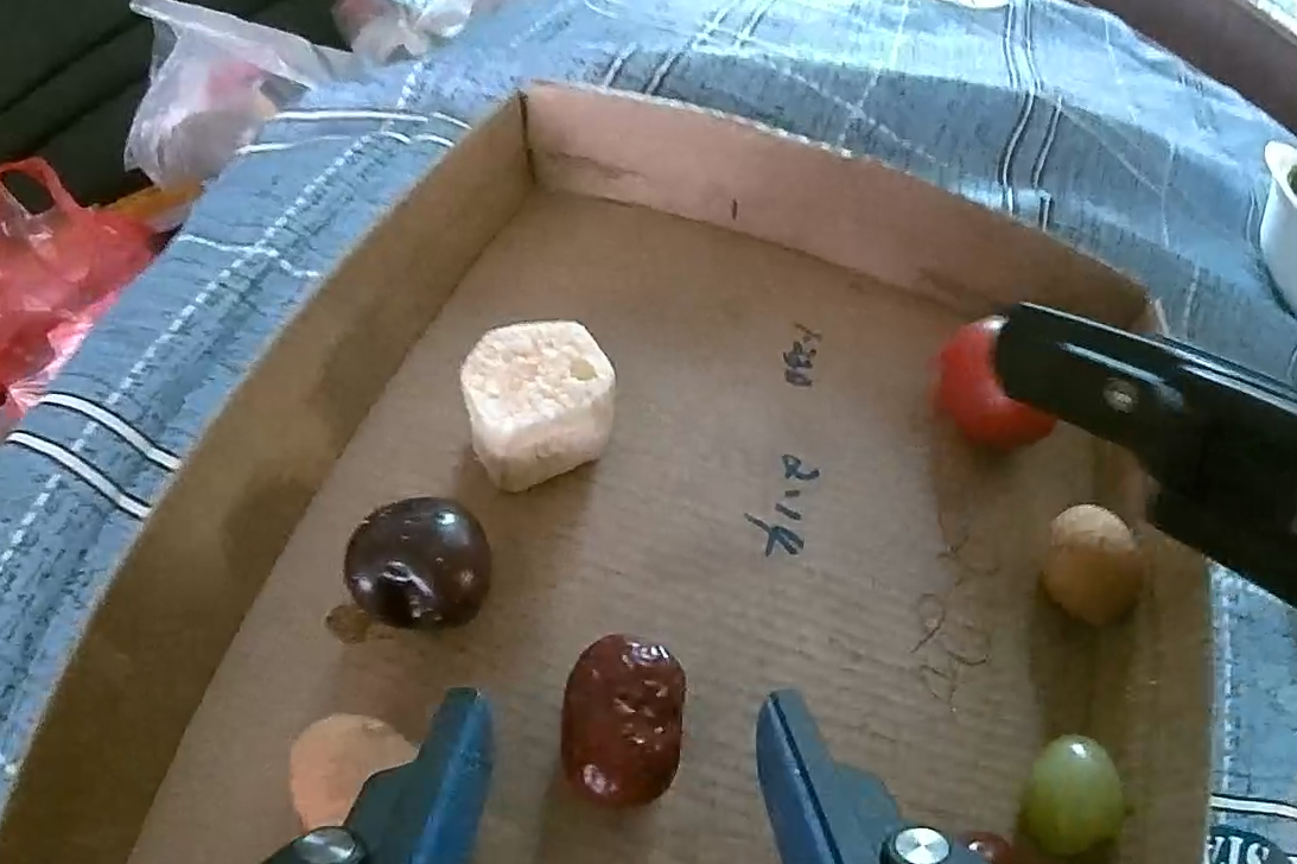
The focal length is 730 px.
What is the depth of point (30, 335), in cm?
44.6
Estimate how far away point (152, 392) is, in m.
0.16
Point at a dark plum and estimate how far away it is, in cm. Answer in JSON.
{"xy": [417, 563], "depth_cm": 12.8}
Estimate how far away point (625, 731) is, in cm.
12.0
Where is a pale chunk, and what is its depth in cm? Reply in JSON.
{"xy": [536, 404], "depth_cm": 14.2}
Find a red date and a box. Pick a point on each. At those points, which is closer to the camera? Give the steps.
Red date: at (624, 718), depth ≈ 12.1 cm
Box: at (347, 284), depth ≈ 15.0 cm
Comparison: 12.1 < 15.0
Closer to the camera: red date
